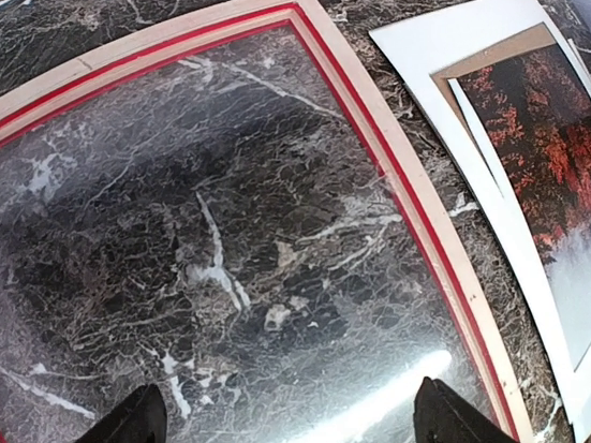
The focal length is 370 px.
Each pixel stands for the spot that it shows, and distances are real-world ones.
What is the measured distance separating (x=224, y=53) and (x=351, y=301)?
0.583ft

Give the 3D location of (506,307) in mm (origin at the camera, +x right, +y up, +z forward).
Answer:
(165, -68, 251)

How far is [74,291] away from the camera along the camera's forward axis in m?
0.176

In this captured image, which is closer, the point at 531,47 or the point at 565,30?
the point at 531,47

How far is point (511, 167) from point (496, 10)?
0.624 ft

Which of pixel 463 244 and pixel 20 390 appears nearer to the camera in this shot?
pixel 20 390

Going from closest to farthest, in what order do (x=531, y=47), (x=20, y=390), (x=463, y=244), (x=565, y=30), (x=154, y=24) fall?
(x=20, y=390), (x=154, y=24), (x=463, y=244), (x=531, y=47), (x=565, y=30)

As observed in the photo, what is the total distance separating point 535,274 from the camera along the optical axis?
0.853ft

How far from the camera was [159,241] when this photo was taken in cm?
19.3

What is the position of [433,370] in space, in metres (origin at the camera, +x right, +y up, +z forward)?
(0.095, -0.102, 0.226)

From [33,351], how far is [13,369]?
0.066ft

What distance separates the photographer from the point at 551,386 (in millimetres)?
256

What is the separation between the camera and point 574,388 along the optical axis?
257 mm

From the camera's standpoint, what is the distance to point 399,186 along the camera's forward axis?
239mm

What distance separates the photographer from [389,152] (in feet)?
0.789

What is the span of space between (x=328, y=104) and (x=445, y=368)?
197 millimetres

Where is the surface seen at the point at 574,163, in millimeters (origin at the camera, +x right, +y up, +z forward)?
(286, 56, 300)

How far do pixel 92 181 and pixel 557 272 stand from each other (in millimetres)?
364

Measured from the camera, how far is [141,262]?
7.44 inches

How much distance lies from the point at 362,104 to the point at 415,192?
70mm

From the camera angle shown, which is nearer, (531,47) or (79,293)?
(79,293)

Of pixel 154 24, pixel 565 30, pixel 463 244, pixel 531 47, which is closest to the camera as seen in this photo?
pixel 154 24

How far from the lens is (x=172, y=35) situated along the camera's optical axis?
205 millimetres
